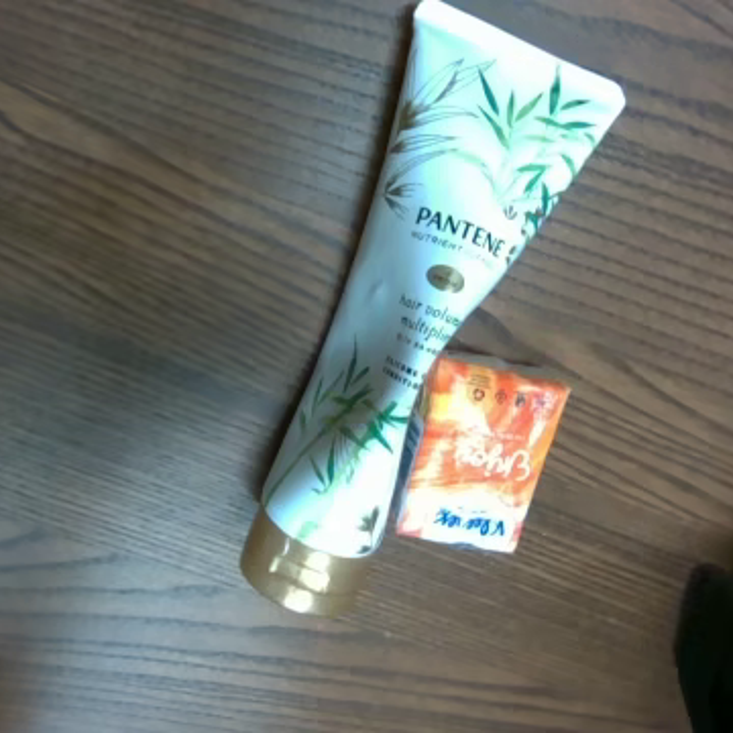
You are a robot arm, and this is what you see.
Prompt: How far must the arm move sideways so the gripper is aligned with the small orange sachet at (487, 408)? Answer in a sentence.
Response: The left/right displacement of the small orange sachet at (487, 408) relative to the tool tip is 0.063 meters to the right.

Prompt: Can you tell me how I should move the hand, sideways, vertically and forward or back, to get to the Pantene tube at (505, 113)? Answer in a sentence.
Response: In the end effector's own frame, reaching the Pantene tube at (505, 113) takes a move of 0.060 meters to the right, 0.052 meters up and 0.156 meters forward.

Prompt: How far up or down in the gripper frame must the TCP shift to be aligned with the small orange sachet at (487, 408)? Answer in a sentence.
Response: For the arm to point straight at the small orange sachet at (487, 408), its up/down shift in the gripper's own frame is 0.050 meters down.

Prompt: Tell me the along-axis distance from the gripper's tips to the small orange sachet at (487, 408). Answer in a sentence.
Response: Measured along the approach axis, the fingertips are short of the small orange sachet at (487, 408) by 0.144 meters.

